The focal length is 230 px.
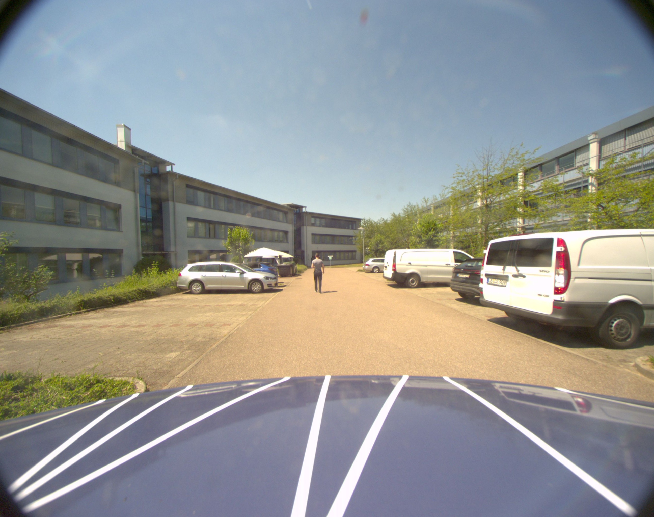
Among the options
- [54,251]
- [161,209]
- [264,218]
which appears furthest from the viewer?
[264,218]

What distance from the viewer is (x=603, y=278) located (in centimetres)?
350

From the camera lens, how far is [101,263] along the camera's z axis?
50.6 ft

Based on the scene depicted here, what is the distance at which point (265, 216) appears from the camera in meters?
32.8

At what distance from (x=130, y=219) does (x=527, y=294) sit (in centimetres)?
2299

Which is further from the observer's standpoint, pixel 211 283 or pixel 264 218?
pixel 264 218

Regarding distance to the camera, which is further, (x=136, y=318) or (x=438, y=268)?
(x=438, y=268)

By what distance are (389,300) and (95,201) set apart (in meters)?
19.1

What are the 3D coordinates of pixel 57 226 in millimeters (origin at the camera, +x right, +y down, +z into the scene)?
(-15122, -1955, 12827)

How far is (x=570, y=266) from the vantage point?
3.43m

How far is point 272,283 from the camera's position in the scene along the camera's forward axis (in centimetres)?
1085

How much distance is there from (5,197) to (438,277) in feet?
68.7

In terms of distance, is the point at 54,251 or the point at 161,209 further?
the point at 161,209

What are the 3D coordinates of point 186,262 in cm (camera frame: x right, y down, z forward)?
(-1366, 10, 2216)

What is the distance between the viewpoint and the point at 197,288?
10302 mm

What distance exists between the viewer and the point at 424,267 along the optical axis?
1082 cm

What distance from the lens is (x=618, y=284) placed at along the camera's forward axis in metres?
3.47

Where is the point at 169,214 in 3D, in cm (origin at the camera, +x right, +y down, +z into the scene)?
(-1431, -424, 2076)

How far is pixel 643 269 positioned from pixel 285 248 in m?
35.5

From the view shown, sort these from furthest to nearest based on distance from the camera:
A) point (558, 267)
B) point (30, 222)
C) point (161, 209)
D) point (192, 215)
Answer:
1. point (192, 215)
2. point (161, 209)
3. point (30, 222)
4. point (558, 267)

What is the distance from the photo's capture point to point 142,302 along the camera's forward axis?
29.5ft

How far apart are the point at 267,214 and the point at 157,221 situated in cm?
1420

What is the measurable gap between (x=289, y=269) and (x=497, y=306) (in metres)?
16.6
